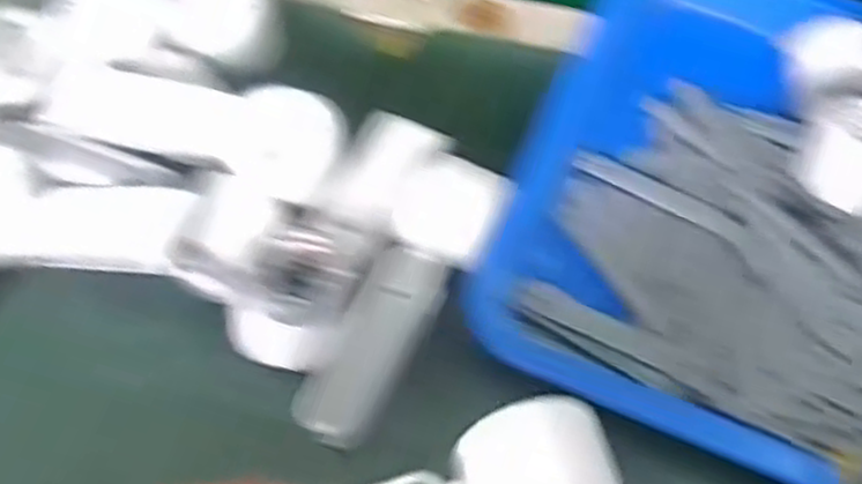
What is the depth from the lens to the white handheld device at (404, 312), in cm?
45.7
